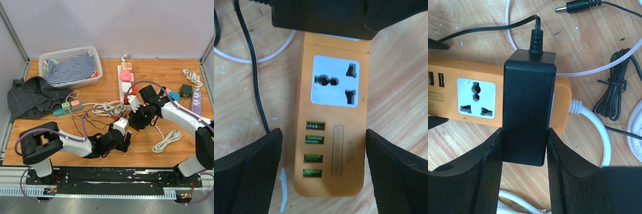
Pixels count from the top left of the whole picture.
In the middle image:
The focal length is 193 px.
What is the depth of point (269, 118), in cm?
15.3
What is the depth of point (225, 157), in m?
0.090
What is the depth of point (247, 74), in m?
0.153
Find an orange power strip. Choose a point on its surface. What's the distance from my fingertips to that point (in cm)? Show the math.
Where the fingertips would meet: pixel (322, 132), depth ≈ 14.9 cm
Orange power strip: pixel (334, 120), depth ≈ 13.2 cm
Ahead = object depth - fingertip depth = 13.2 - 14.9 = -1.7 cm
Right of the fingertips ≈ 0.8 cm
Down from the fingertips ≈ -1.1 cm
Total distance = √(ahead² + right² + down²) = √((-1.7)² + 0.8² + (-1.1)²) = 2.2 cm
